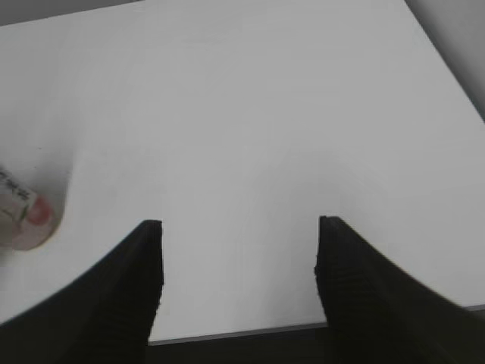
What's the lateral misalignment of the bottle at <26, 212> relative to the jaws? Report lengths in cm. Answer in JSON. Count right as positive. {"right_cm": -21.3}
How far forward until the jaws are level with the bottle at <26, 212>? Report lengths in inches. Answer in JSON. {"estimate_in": 9.1}
